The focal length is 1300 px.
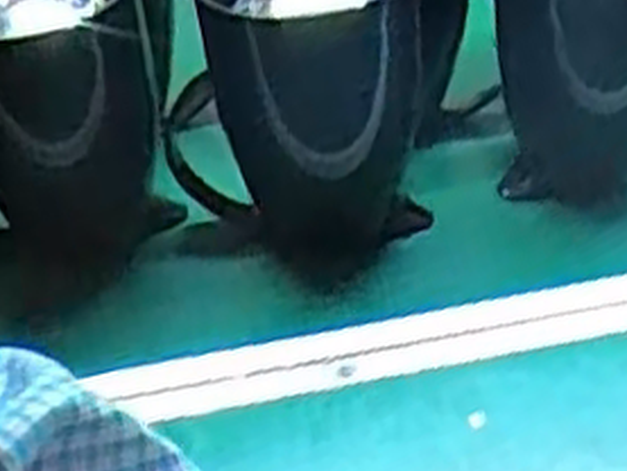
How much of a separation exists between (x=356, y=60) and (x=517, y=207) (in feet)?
0.604

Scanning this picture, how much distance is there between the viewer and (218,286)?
33.59 inches

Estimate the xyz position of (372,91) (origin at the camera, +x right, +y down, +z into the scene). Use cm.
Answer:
(3.6, -8.7, 78.8)

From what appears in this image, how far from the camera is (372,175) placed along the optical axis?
33.17 inches

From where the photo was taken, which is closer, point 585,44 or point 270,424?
point 270,424

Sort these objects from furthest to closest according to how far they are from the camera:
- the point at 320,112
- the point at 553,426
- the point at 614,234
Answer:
the point at 614,234, the point at 320,112, the point at 553,426

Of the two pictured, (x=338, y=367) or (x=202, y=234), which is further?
(x=202, y=234)

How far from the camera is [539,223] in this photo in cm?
88.8

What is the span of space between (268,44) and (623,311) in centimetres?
26.2

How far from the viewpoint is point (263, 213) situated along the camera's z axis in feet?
2.816

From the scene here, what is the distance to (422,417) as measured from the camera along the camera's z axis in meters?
0.712

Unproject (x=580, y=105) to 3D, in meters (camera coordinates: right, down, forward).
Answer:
(0.179, -0.087, 0.872)

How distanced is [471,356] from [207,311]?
19.1cm

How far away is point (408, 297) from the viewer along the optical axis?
865 millimetres

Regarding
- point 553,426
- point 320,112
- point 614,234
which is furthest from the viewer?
point 614,234

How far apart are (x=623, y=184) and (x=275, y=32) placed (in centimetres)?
28.9

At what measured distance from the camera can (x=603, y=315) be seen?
769 millimetres

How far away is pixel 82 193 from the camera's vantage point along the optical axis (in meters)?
0.869

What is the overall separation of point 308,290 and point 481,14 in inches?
9.96

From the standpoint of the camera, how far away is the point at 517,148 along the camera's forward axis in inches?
35.88

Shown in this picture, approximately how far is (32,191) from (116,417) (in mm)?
584

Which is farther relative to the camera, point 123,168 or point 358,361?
point 123,168

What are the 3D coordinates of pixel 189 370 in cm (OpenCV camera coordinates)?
(-7.1, 7.7, 75.1)
